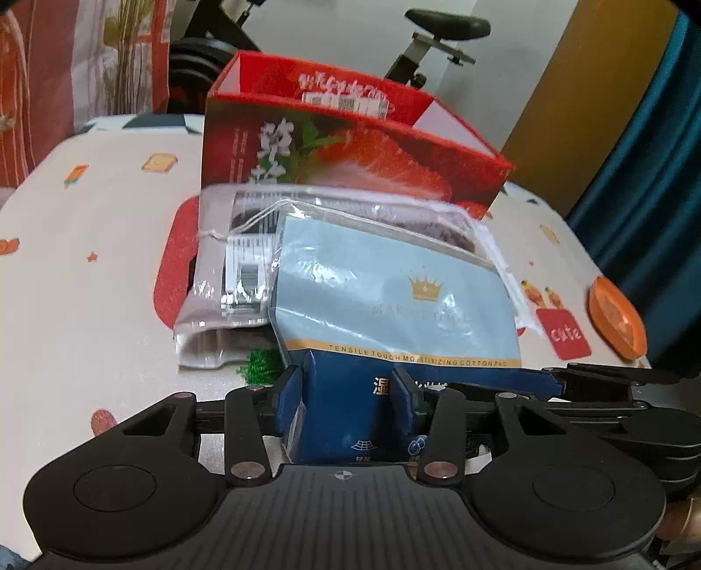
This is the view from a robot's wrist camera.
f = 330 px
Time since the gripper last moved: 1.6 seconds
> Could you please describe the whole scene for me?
A black gripper is reaching toward a plastic package with blue coloring and a gold crown on a table. Behind it are another clear plastic package and an open red box with strawberry pictures on it. An orange dish sits to the right, and a curtain and some exercise equipment are in the background.
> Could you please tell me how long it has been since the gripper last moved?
1.6 seconds
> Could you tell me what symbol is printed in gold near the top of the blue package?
A crown
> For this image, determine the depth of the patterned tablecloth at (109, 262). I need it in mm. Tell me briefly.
In camera coordinates, the patterned tablecloth at (109, 262) has a depth of 228 millimeters.
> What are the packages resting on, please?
They are on a table with a pale, food-patterned covering.
